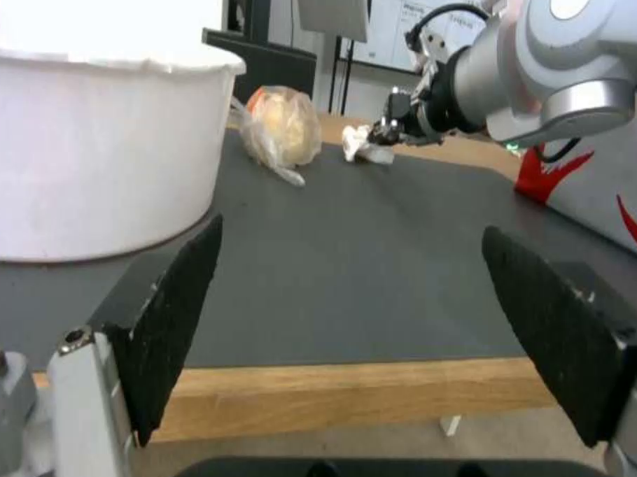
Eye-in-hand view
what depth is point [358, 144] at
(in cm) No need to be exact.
It's roughly 46 cm from the lens.
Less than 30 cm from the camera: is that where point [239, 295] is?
Yes.
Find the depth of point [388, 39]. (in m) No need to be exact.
About 2.81 m from the camera.
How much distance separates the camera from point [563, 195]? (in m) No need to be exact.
Close to 0.45 m.
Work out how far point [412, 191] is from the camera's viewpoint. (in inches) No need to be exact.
Point [412, 191] sits about 17 in away.
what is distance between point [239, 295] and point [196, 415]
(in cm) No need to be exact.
It comes to 6 cm.
